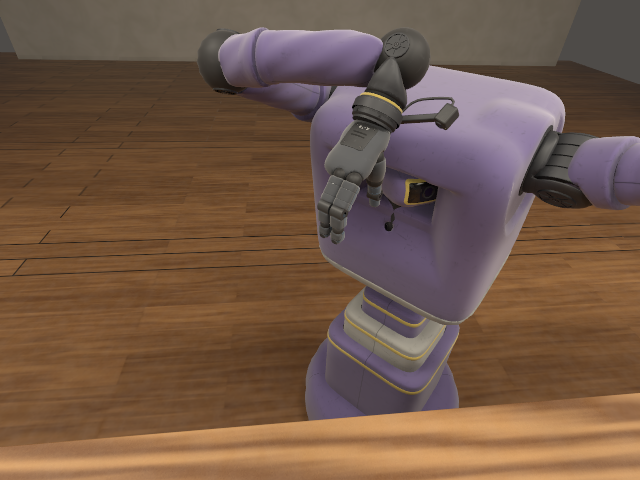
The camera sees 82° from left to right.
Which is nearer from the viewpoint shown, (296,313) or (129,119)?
(296,313)

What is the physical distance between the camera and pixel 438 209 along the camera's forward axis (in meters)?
0.661

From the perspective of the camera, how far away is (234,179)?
290.0 cm

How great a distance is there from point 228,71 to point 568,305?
6.851ft

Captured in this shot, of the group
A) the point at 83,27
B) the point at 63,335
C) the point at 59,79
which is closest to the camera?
the point at 63,335

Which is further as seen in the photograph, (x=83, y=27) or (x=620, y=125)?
(x=83, y=27)

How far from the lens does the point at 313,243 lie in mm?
2277

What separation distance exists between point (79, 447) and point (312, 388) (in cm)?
82.4

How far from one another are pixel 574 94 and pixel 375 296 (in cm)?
589.6

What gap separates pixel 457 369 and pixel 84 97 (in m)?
4.995

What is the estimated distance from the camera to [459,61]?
6514mm

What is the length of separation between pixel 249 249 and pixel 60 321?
992 millimetres

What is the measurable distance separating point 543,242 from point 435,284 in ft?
6.668

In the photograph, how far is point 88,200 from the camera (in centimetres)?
258.6

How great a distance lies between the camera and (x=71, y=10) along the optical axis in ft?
18.074

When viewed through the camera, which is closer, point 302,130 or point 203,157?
point 203,157

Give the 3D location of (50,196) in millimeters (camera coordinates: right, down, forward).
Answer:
(-1927, -311, 2611)

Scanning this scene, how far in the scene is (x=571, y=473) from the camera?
59.5 centimetres

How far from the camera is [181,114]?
159.25 inches

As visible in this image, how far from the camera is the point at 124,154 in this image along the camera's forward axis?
3.195 metres

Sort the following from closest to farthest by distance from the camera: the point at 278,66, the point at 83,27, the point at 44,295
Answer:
the point at 278,66 → the point at 44,295 → the point at 83,27

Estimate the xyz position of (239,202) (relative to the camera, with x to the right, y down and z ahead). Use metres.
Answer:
(-0.580, -0.270, 2.630)

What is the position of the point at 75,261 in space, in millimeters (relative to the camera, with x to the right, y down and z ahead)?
(-1388, 122, 2073)
